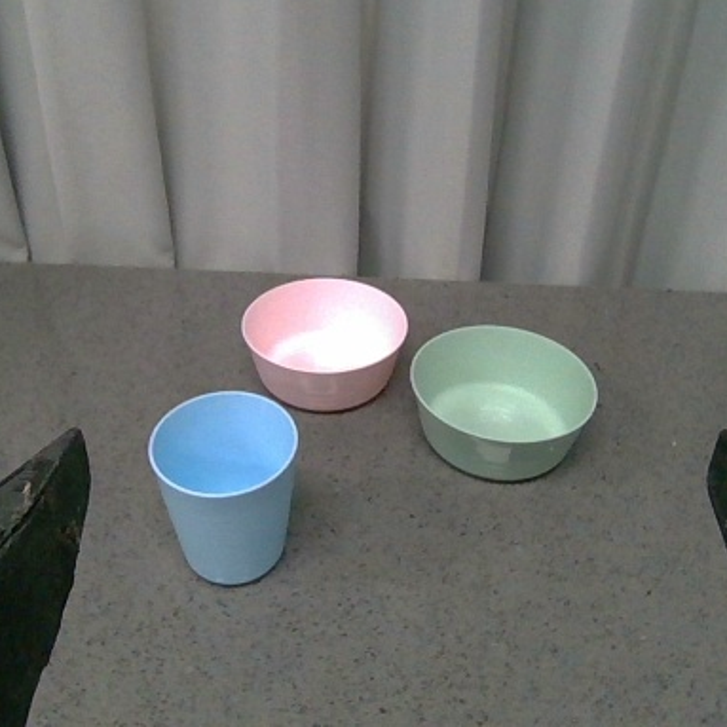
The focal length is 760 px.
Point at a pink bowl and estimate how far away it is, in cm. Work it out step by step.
Pixel: (323, 336)
Endpoints: (247, 345), (401, 345)
Size in the image = 401 − 247 = 154 px
Real size ≈ 11.4 cm
Depth = focal length × real size ÷ size in the image = 760 × 11.4 ÷ 154 = 56.3 cm
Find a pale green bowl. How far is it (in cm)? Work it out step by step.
Pixel: (507, 395)
Endpoints: (418, 402), (596, 402)
Size in the image = 596 − 418 = 178 px
Real size ≈ 11.7 cm
Depth = focal length × real size ÷ size in the image = 760 × 11.7 ÷ 178 = 50.0 cm
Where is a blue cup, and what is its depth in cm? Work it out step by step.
Pixel: (221, 450)
Endpoints: (223, 391), (223, 583)
Size in the image = 583 − 391 = 192 px
Real size ≈ 10.3 cm
Depth = focal length × real size ÷ size in the image = 760 × 10.3 ÷ 192 = 40.8 cm
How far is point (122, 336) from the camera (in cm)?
61.9
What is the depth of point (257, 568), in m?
0.408
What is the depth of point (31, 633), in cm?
8.4
